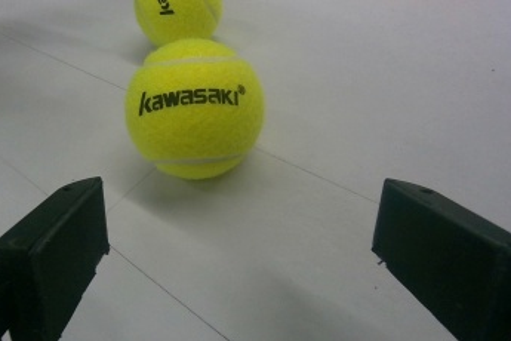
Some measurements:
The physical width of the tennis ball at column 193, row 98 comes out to 6.1 cm.
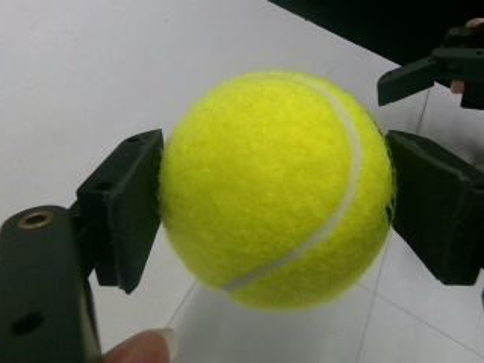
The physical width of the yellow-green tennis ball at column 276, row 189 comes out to 6.5 cm.
